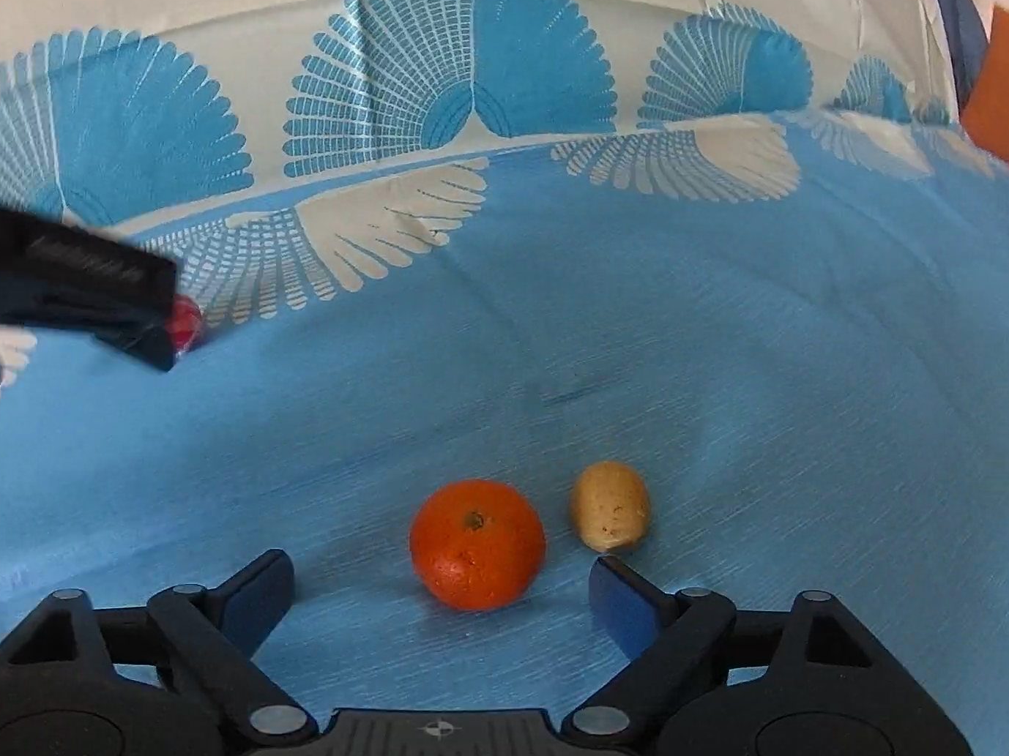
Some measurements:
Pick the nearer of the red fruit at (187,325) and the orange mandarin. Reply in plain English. Of the orange mandarin and the red fruit at (187,325), the one nearer the lens is the orange mandarin.
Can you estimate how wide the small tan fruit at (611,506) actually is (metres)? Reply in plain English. A grasp on the small tan fruit at (611,506) requires a jaw opening of about 0.024 m.
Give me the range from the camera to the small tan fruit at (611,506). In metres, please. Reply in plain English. The range from the camera to the small tan fruit at (611,506) is 0.150 m.
